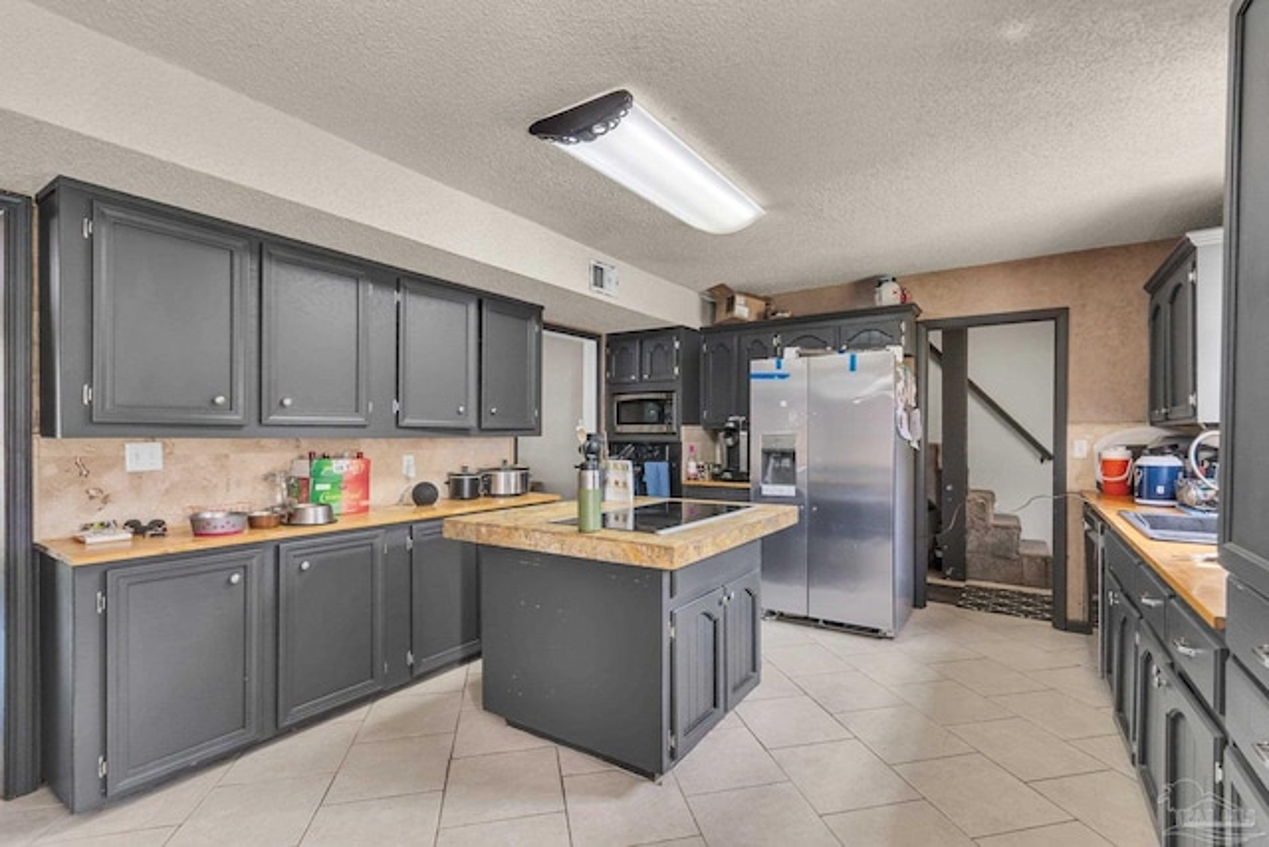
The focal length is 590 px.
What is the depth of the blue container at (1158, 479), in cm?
320.5
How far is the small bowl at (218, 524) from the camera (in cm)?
236.9
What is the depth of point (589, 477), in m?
2.17
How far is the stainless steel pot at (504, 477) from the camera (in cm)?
381.1
